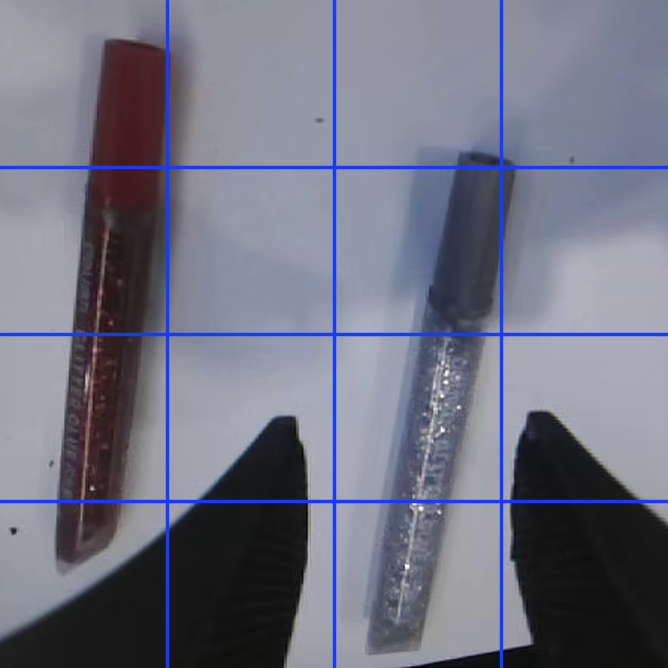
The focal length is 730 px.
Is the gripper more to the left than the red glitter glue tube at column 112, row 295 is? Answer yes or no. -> no
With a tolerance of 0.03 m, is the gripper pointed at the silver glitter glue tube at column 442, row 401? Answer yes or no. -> yes
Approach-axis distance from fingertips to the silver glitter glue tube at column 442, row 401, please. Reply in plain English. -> Estimated 0.035 m.
